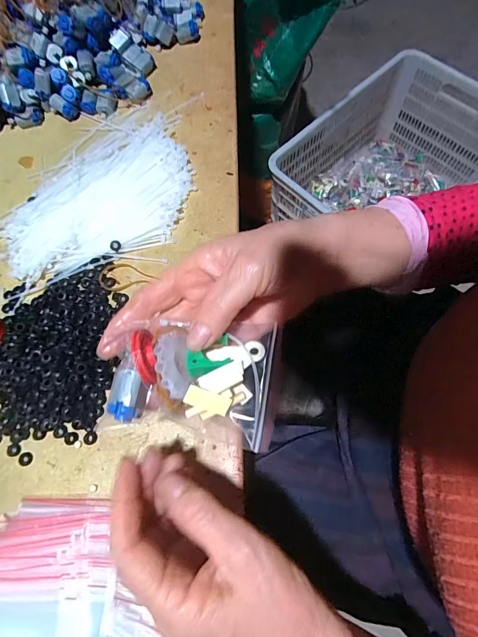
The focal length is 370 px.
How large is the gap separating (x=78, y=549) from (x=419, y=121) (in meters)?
1.330

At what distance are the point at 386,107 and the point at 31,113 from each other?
107.5 cm

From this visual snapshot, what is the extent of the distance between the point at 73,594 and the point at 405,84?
1.320 metres

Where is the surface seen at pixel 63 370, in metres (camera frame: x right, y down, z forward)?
(-0.141, 0.040, 0.301)

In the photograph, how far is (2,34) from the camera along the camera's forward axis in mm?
391

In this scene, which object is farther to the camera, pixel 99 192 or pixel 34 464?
pixel 99 192

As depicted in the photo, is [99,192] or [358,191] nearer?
[99,192]

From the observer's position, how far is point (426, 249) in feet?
0.928

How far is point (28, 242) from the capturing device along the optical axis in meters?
0.351

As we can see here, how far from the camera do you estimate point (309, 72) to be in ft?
4.317

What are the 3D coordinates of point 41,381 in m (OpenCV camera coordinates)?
(-0.157, 0.049, 0.300)

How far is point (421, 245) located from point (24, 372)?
1.091 ft

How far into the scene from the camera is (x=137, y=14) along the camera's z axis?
0.422 metres

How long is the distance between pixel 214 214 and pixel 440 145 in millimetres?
1097

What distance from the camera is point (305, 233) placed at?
0.762 feet

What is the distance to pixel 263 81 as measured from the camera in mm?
716

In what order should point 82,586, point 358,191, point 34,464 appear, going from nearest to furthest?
point 82,586
point 34,464
point 358,191

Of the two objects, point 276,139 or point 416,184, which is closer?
point 276,139

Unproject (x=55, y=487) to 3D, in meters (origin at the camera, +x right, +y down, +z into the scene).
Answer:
(-0.140, 0.128, 0.293)

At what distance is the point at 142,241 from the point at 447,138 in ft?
3.760

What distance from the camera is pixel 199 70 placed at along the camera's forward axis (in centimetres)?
41.9

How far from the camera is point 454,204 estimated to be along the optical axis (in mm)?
302

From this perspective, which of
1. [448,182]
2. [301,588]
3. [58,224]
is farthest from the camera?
[448,182]
